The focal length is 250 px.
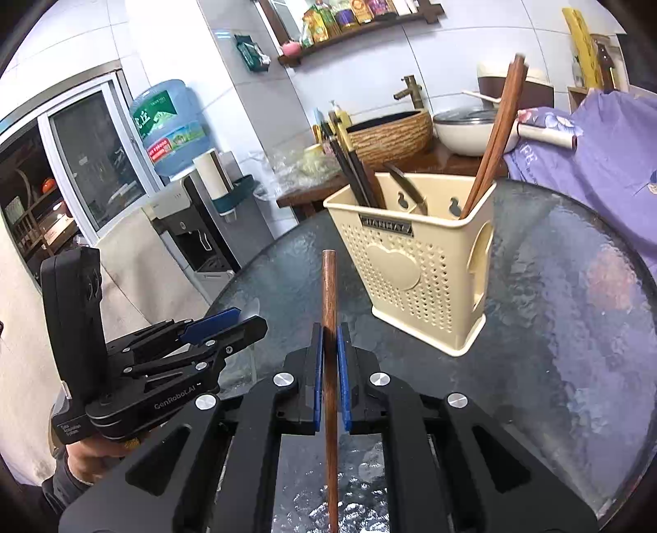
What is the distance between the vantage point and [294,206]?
1.00 m

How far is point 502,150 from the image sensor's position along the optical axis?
13.4cm

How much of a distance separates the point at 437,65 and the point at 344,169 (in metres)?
0.97

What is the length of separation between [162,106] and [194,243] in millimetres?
611

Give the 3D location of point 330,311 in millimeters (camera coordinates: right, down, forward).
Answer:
(1, 24, 129)

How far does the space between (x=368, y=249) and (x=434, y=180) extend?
0.285 ft

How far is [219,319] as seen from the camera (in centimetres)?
19.6

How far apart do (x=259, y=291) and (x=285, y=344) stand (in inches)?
6.19

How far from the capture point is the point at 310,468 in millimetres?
178

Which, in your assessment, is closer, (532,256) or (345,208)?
(345,208)

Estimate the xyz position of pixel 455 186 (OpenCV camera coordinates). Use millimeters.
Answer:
(107, -65, 186)

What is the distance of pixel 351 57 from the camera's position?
0.83 meters

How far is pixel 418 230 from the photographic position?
0.522 ft

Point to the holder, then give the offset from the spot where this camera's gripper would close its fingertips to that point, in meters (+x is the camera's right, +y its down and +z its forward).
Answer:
[415,267], offset (0.066, -0.034, 0.057)

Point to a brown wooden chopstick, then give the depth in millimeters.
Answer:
[329, 304], 133 millimeters

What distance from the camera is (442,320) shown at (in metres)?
0.21

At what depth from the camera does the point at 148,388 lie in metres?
0.10

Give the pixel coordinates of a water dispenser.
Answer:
[185,230]

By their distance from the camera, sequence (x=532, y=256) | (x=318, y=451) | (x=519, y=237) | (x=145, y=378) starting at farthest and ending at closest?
(x=519, y=237), (x=532, y=256), (x=318, y=451), (x=145, y=378)

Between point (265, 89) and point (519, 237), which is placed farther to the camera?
point (265, 89)
